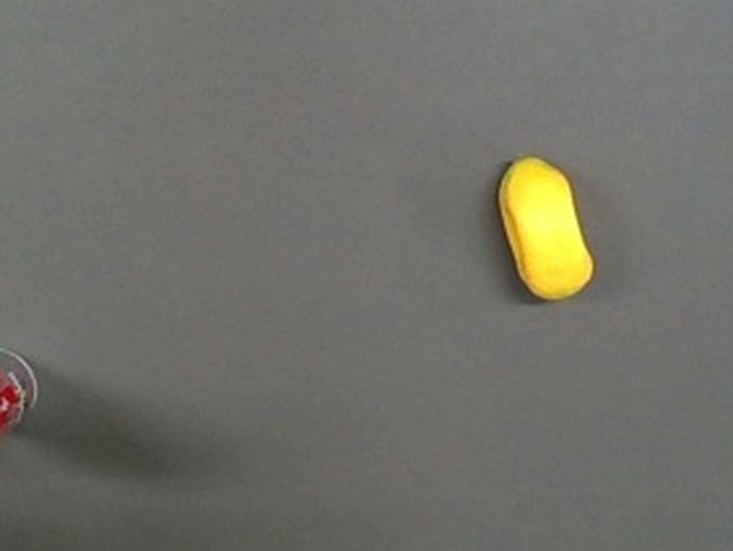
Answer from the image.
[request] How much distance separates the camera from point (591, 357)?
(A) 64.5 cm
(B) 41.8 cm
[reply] A
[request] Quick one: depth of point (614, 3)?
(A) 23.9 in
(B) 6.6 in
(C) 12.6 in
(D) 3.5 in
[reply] A
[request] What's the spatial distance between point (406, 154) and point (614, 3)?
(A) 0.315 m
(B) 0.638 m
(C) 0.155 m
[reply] C
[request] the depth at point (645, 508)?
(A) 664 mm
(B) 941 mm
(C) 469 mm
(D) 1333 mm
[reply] A
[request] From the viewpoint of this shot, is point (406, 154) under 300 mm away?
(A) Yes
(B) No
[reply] B
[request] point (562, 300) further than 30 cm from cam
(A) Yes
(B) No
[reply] A
